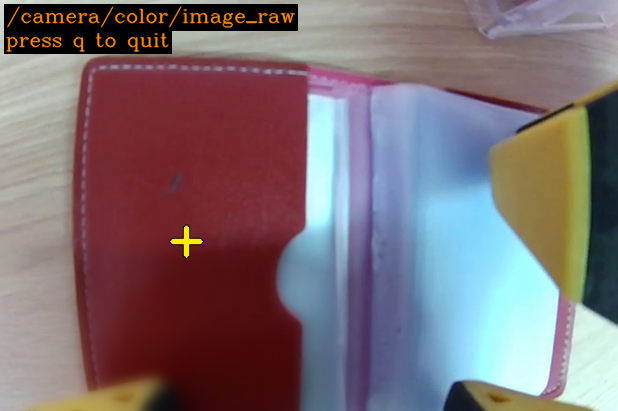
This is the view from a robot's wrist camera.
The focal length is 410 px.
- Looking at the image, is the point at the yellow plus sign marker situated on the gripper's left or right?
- Left
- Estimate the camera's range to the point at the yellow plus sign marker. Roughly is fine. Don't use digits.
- Ninety-four millimetres
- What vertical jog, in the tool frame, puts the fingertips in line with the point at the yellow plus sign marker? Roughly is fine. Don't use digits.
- Thirty-three millimetres up
